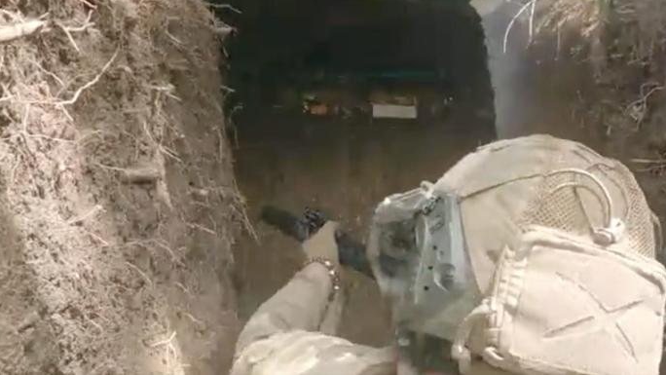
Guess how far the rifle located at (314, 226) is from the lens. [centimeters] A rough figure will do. roughly 358 cm
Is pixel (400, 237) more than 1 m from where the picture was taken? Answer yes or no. yes
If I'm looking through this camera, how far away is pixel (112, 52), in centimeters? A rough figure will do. roughly 351 cm
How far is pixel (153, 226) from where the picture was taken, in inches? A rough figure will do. roughly 141 in
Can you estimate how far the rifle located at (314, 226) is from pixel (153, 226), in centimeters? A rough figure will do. roughly 37 cm
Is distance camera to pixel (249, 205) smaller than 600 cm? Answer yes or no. yes
